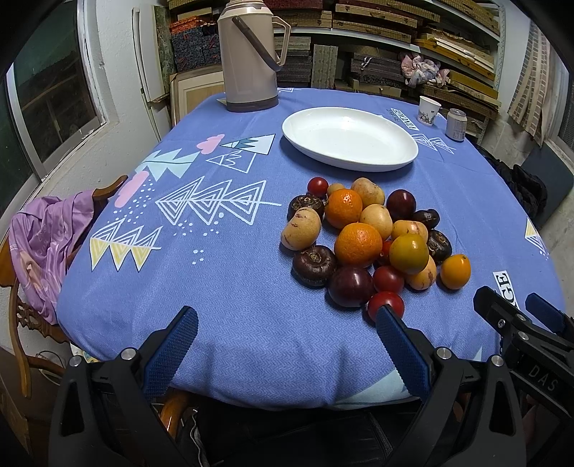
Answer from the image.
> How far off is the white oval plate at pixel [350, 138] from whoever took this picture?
39.2 cm
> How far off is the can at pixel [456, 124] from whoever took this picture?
42.3 cm
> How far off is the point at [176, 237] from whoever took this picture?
25.1 cm
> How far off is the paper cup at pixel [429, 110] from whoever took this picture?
47.3 cm
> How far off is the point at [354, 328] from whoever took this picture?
18.0 cm
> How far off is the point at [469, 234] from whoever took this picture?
24.7 cm
